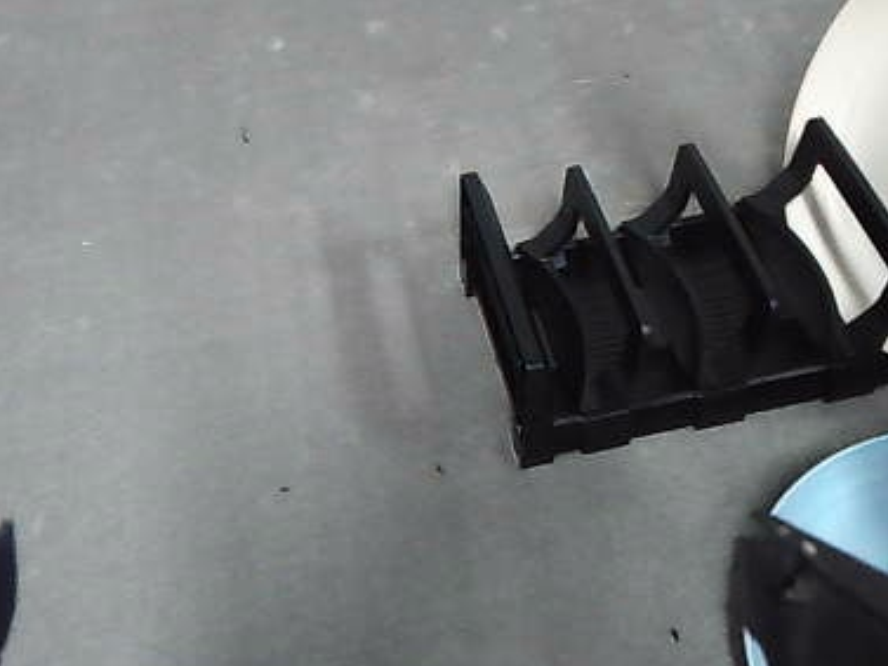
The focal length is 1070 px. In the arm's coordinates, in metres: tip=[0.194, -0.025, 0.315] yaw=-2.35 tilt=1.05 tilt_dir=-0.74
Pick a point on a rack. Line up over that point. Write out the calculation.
Rack: at (672, 297)
Going straight down, the gripper lands: below the image
Offset right in the image ≈ 0.122 m
Offset up in the image ≈ 0.285 m
Image right, in the arm's axes = (cos(yaw), sin(yaw)) = (cos(-2.35), sin(-2.35)) = (-0.703, -0.711)
Image up, in the arm's axes = (-sin(yaw), cos(yaw)) = (0.711, -0.703)
Move = offset right · image right + offset up · image up = 0.122 · (-0.703, -0.711) + 0.285 · (0.711, -0.703) = (0.117, -0.287) m
New position = tip + move = (0.194, -0.025) + (0.117, -0.287) = (0.311, -0.312) m
Distance to move = √(0.117² + (-0.287)²) = 0.310 m
Lined up before the move (within 0.02 m)? 0.310 ≥ 0.02, so no
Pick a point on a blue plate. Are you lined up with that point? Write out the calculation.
Blue plate: at (886, 500)
Going straight down, the gripper lands: below the image
Offset right in the image ≈ 0.196 m
Offset up in the image ≈ 0.177 m
Image right, in the arm's axes = (cos(yaw), sin(yaw)) = (cos(-2.35), sin(-2.35)) = (-0.703, -0.711)
Image up, in the arm's axes = (-sin(yaw), cos(yaw)) = (0.711, -0.703)
Move = offset right · image right + offset up · image up = 0.196 · (-0.703, -0.711) + 0.177 · (0.711, -0.703) = (-0.012, -0.264) m
New position = tip + move = (0.194, -0.025) + (-0.012, -0.264) = (0.182, -0.289) m
Distance to move = √((-0.012)² + (-0.264)²) = 0.264 m
Lined up (within 0.02 m)? 0.264 ≥ 0.02, so no
